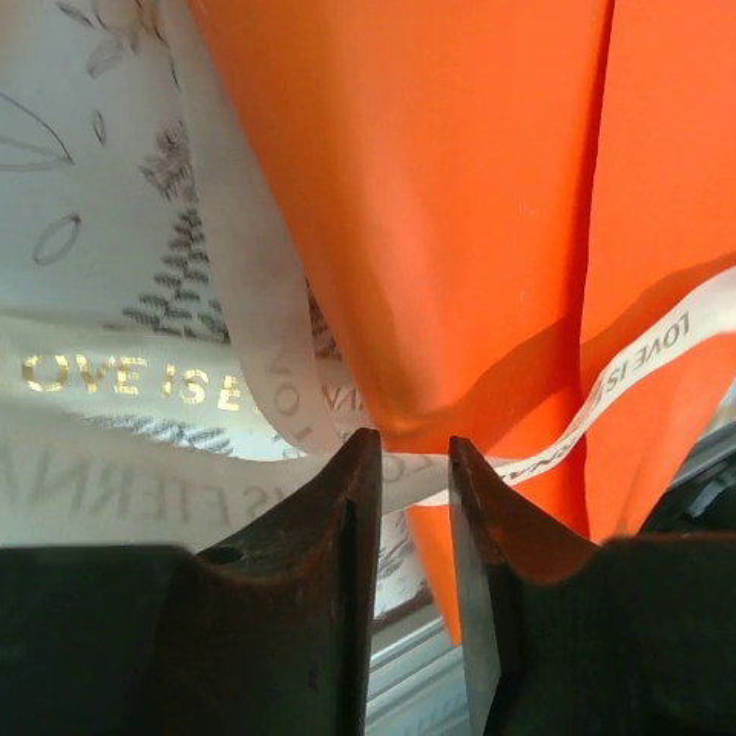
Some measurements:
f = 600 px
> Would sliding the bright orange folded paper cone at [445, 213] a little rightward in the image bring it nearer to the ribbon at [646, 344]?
yes
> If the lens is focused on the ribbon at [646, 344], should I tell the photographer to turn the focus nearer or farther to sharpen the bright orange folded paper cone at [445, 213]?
nearer
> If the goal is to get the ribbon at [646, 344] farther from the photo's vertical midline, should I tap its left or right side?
left
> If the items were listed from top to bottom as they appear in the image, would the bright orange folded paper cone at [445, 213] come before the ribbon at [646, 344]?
yes
